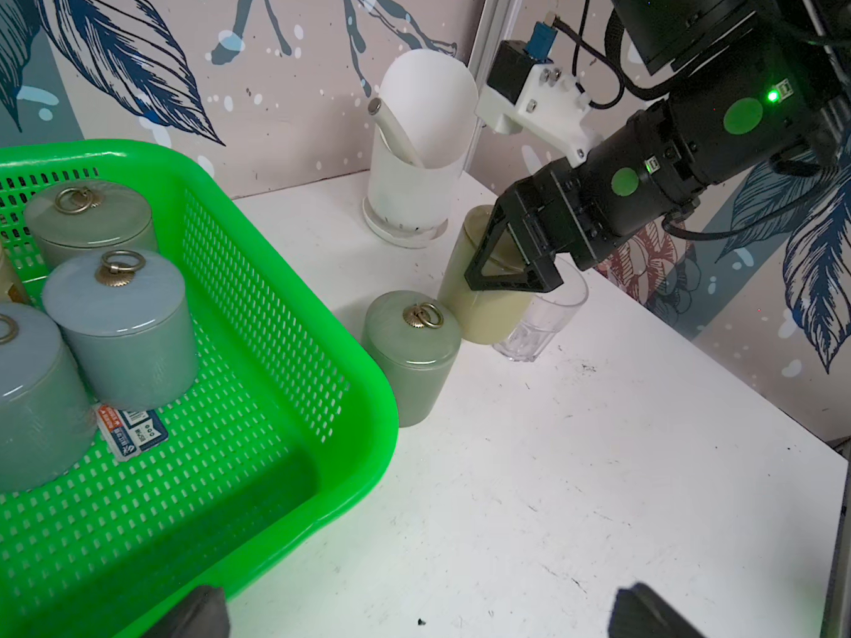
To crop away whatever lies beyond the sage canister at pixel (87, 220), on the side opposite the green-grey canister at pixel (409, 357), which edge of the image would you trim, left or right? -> Left
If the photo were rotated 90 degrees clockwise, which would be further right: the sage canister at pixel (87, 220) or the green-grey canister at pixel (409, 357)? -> The sage canister
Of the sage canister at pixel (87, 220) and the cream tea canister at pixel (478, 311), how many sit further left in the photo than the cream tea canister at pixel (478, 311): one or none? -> One
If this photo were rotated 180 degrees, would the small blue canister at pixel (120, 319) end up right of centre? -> Yes
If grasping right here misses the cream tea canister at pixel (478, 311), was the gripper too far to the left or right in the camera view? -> Left
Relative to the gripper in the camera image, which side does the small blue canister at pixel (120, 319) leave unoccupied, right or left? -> Right
